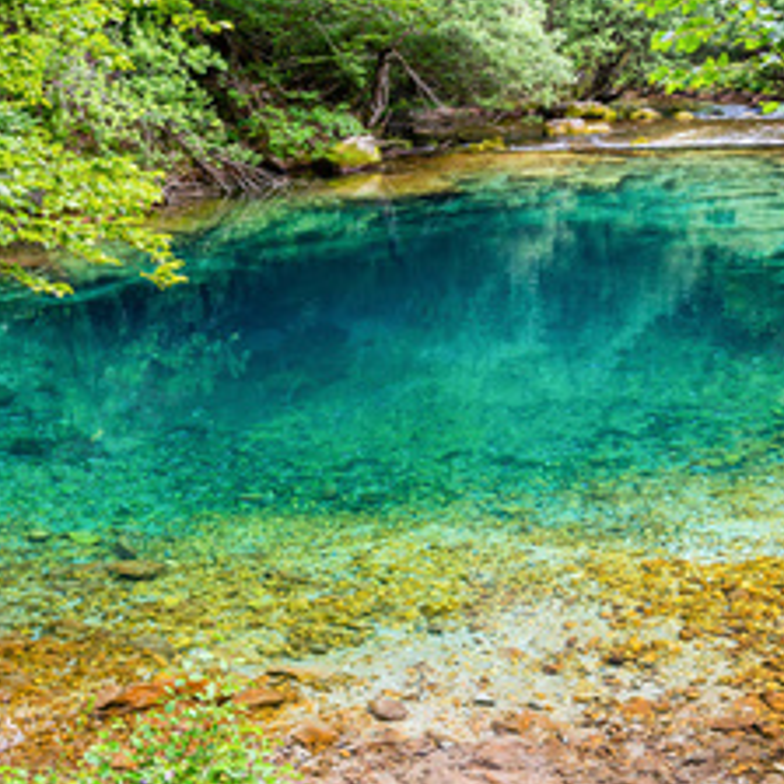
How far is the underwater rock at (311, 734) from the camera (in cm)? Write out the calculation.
Endpoints: (297, 723), (335, 744)
Actual size ≈ 26.9 cm
Apparent size = √((335 − 297)² + (744 − 723)²) = 43 px
Focal length ≈ 950 px
Distance = focal length × actual size ÷ apparent size = 950 × 26.9 ÷ 43 = 594.3 cm
